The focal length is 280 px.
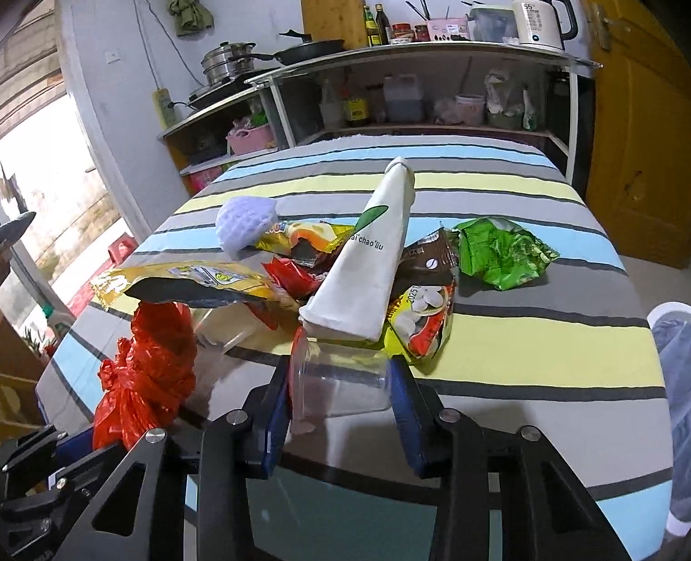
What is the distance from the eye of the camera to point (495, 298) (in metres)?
0.152

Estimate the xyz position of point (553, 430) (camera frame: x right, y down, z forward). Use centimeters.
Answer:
(9.5, 6.6, 8.7)

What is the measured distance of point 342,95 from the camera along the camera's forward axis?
1.017 metres

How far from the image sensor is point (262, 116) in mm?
924

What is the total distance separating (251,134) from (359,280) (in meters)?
1.088

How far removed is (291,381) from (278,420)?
20 mm

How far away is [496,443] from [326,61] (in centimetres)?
102.0

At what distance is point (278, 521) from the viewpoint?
84 millimetres

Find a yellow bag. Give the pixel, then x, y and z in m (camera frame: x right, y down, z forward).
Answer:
(197,283), at (-0.069, 0.001, 0.117)

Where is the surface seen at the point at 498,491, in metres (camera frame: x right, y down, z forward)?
(0.064, 0.085, 0.077)

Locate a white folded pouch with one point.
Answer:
(368,265)

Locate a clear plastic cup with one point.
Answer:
(337,380)

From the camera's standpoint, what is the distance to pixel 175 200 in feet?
4.145

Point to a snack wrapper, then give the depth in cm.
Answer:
[426, 316], 11.7 cm

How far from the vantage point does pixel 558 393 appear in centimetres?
9.9

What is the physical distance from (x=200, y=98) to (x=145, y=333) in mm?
1277

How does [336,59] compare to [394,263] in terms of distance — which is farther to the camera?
[336,59]

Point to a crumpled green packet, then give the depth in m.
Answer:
(501, 251), 0.147 m

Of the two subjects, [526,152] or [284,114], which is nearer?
[526,152]

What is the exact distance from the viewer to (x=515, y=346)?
0.411 feet

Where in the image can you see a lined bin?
(678,352)

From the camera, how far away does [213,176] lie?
1266mm

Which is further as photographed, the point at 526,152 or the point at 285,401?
the point at 526,152
